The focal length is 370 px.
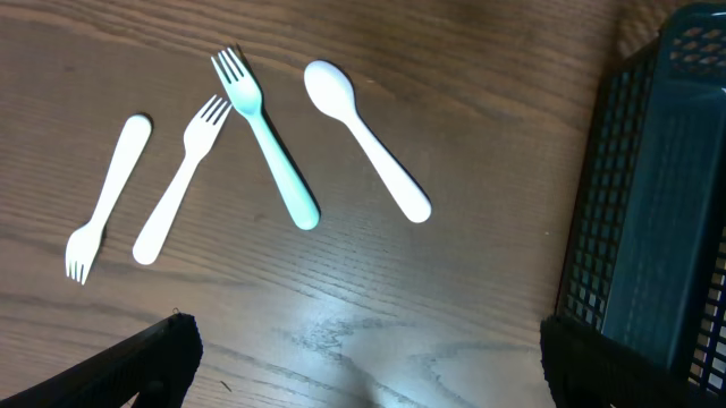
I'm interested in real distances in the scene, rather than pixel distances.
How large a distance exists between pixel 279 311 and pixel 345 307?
2.29 inches

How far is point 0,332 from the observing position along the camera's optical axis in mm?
336

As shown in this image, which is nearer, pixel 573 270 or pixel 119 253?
pixel 573 270

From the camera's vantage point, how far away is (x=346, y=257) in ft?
1.039

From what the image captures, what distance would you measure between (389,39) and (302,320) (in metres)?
0.250

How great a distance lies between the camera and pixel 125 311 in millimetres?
329

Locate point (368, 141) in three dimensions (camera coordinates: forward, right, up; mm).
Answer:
(307, 2, 53)

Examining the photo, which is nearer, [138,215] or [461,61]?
[461,61]

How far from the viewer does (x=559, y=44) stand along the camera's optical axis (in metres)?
0.296

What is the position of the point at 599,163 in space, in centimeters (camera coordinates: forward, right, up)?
(27.7, 17.7, 3.1)

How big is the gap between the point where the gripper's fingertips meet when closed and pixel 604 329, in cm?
20.5

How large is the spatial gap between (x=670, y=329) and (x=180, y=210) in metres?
0.426

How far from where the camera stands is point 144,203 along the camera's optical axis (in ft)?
1.052

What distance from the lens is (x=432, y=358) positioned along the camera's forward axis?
320mm

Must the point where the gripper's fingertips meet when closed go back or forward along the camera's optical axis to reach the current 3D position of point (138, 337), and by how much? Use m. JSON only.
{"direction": "back", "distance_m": 0.019}

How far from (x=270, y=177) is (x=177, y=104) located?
0.101m

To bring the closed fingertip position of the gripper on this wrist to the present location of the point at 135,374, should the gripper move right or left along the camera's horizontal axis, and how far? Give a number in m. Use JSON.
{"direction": "left", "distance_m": 0.044}

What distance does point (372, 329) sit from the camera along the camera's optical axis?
32.0 cm

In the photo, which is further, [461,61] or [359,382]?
[359,382]

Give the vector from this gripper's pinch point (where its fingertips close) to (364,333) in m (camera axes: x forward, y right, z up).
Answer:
(0.226, 0.000, -0.079)

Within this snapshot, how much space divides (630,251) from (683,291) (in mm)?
54

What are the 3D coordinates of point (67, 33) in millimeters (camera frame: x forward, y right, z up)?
(313, -256, 147)

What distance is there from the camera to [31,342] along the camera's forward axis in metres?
0.335

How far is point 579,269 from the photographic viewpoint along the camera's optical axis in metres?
0.279

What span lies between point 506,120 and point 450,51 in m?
0.073
